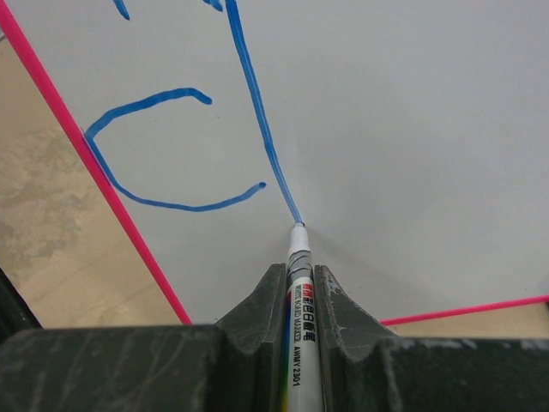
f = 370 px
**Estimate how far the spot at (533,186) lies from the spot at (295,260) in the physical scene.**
120 millimeters.

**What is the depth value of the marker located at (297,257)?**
148 millimeters.

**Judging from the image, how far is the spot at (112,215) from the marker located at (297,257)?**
227 millimeters.

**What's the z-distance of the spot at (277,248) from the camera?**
188 millimeters.

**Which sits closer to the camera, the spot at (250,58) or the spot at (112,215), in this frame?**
The spot at (250,58).

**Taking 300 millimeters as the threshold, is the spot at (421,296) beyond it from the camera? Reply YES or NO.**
NO.

